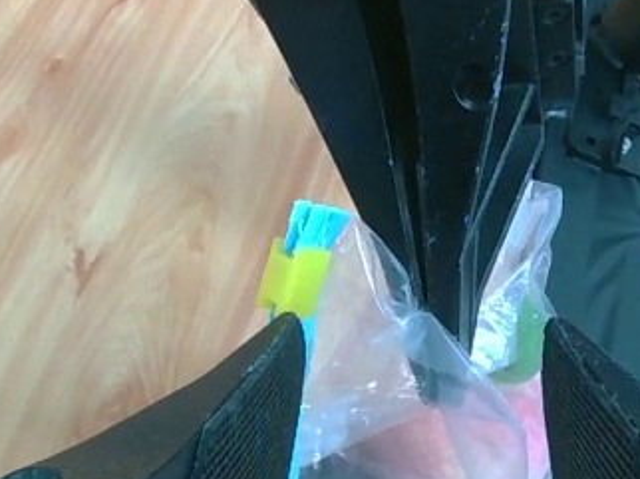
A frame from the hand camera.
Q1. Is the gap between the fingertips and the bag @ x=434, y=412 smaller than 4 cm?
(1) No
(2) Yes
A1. (2)

